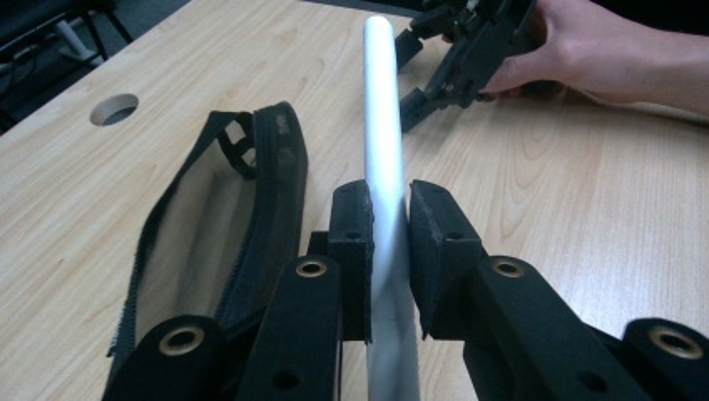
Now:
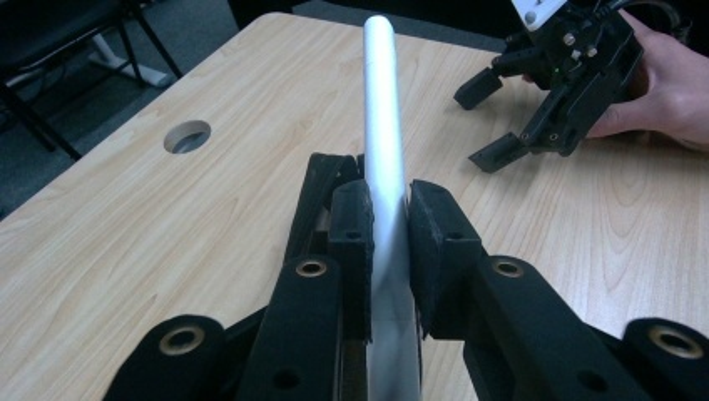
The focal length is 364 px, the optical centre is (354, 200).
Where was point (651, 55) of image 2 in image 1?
[548, 5]
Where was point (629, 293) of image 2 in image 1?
[522, 240]
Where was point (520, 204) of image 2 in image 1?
[430, 161]
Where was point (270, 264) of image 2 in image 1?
[178, 226]
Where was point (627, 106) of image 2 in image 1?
[525, 56]
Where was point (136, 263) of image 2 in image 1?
[47, 229]
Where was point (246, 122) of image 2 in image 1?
[174, 94]
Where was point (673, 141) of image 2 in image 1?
[585, 97]
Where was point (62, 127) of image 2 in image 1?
hidden
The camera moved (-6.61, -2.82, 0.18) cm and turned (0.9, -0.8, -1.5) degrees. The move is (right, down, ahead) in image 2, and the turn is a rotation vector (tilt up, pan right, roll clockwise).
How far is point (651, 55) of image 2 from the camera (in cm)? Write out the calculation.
Match in image 1: (548, 5)
Lens distortion: small
Corrected for the turn = (548, 5) rotated by (-0.9, 0.8, 1.5) degrees = (558, 16)
Parallax in x = 558 − 651 = -93 px
Pixels from centre = 558 − 354 = 204 px
Depth = (focal length × move right − pixels from centre × move ahead) / parallax = (364 × (-6.61) − 204 × 0.18) / (-93) = (-2406.04 − 36.72) / (-93) = -2442.76 / (-93) = 26.3 cm
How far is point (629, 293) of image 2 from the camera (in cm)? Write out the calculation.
Match in image 1: (522, 240)
Lens distortion: small
Corrected for the turn = (522, 240) rotated by (-0.9, 0.8, 1.5) degrees = (527, 251)
Parallax in x = 527 − 629 = -102 px
Pixels from centre = 527 − 354 = 173 px
Depth = (focal length × move right − pixels from centre × move ahead) / parallax = (364 × (-6.61) − 173 × 0.18) / (-102) = (-2406.04 − 31.14) / (-102) = -2437.18 / (-102) = 23.9 cm
